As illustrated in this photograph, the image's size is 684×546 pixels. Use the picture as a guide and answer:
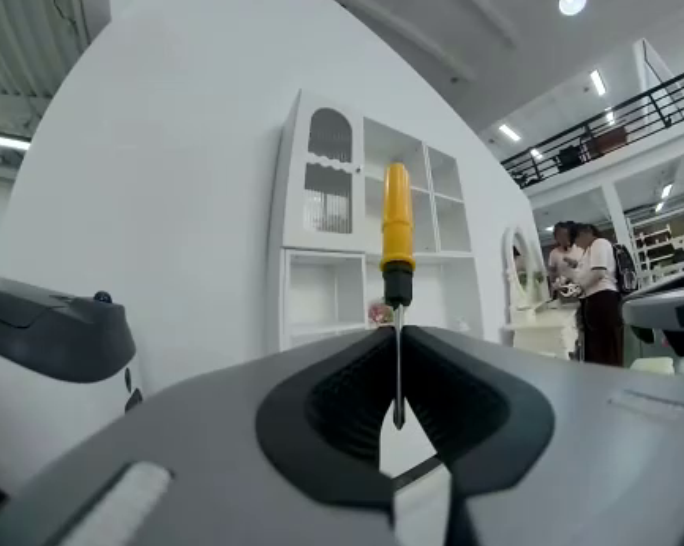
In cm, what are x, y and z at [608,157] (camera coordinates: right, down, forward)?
(414.7, -159.9, 196.8)

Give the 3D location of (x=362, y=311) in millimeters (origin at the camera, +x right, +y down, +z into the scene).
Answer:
(68, 134, 833)

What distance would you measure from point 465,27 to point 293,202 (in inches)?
198.65

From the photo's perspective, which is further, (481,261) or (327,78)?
(481,261)

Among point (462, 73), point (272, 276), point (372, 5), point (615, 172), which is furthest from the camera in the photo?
point (462, 73)

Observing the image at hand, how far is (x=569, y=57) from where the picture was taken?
1.88 m

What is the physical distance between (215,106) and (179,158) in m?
0.29

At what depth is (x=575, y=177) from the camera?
8.380ft

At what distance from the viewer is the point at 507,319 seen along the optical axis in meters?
1.60

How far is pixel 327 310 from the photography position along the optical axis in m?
1.02

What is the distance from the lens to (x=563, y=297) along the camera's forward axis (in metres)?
1.58

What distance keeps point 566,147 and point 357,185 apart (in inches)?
198.67

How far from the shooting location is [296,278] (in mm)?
980

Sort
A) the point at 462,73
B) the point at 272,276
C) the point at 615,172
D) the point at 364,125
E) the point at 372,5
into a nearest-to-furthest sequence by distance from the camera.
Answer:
the point at 272,276, the point at 364,125, the point at 615,172, the point at 372,5, the point at 462,73

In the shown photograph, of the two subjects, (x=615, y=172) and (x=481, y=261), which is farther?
(x=615, y=172)

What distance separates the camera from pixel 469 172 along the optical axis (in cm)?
163.9

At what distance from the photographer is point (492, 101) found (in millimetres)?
3453

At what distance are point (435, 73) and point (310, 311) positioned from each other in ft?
16.91

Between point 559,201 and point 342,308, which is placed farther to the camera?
point 559,201

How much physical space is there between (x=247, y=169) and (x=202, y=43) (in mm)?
772

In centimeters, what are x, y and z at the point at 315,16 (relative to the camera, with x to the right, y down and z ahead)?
(-30.4, -176.0, 110.0)

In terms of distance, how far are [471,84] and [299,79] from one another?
16.432 feet

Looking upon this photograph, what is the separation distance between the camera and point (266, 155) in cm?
95.1
